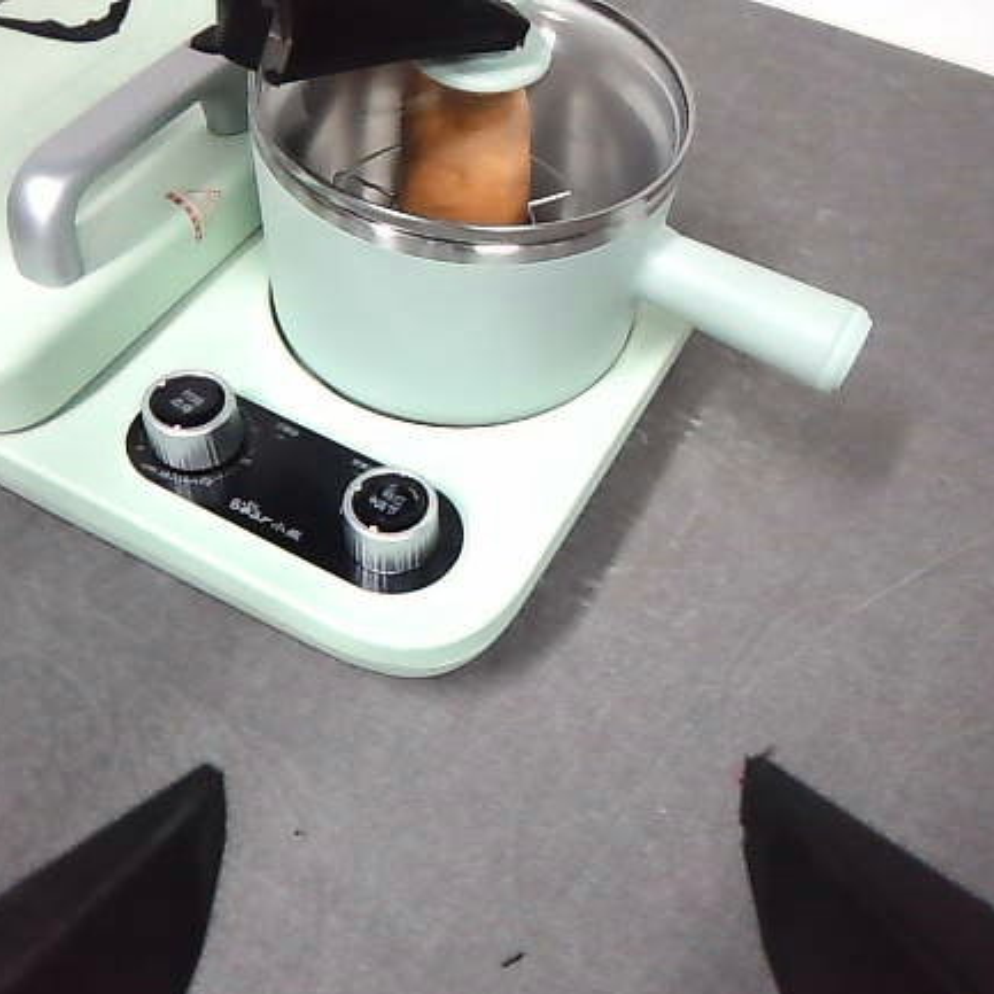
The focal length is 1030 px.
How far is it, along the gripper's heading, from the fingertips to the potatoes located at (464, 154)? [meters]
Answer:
0.282
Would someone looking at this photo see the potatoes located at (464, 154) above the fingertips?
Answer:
yes
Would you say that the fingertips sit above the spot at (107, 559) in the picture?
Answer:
no
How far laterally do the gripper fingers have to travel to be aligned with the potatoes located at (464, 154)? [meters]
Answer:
left 0.006
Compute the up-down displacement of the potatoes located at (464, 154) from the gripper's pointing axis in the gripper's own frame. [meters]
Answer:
up 0.069
